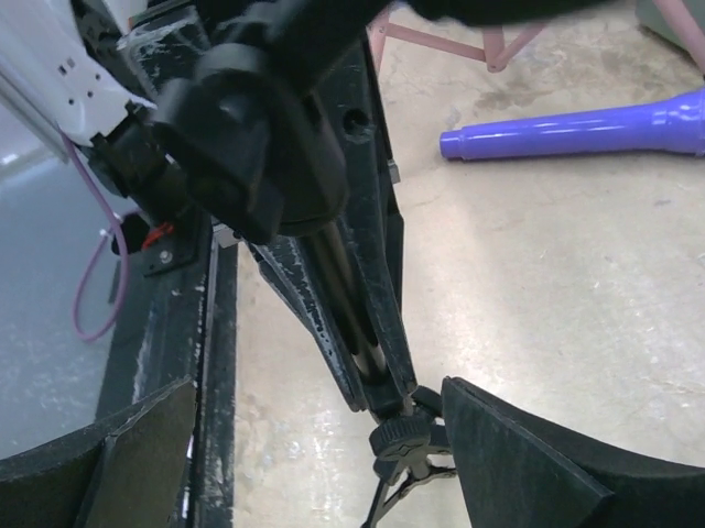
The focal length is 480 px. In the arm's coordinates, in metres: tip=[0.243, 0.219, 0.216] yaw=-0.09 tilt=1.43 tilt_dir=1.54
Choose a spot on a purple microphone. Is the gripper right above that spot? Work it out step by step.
Purple microphone: at (701, 123)
Where the gripper would land: (451, 519)
Gap right in the image ≈ 0.229 m
Gap up in the image ≈ 0.230 m
Image right, in the arm's axes = (cos(yaw), sin(yaw)) = (cos(-0.09), sin(-0.09)) = (0.996, -0.090)
Image up, in the arm's axes = (-sin(yaw), cos(yaw)) = (0.090, 0.996)
Move = gap right × image right + gap up × image up = 0.229 × (0.996, -0.090) + 0.230 × (0.090, 0.996) = (0.249, 0.208) m
Goal = tip + move = (0.243, 0.219) + (0.249, 0.208) = (0.492, 0.427) m
Distance to move = √(0.249² + 0.208²) = 0.324 m
Lined up (within 0.02 m)? 0.324 ≥ 0.02, so no
